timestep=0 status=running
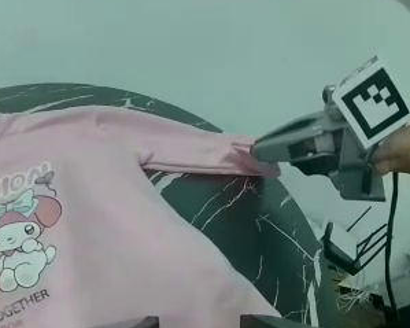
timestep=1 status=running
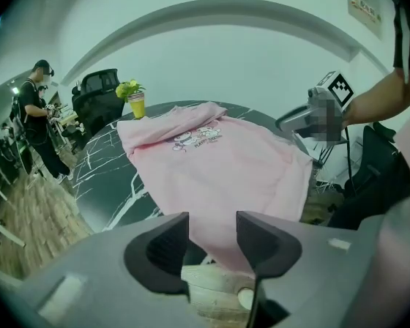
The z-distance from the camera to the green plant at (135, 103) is 38cm.
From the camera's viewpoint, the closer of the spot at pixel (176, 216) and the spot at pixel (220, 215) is the spot at pixel (176, 216).
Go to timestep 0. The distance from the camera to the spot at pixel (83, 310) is 10cm.
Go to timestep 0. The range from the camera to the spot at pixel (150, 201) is 20cm.
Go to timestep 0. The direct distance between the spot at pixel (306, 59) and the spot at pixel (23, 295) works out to 84cm.
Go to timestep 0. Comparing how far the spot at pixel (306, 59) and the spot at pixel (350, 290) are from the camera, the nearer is the spot at pixel (306, 59).
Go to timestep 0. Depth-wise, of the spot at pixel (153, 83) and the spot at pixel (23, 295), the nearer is the spot at pixel (23, 295).
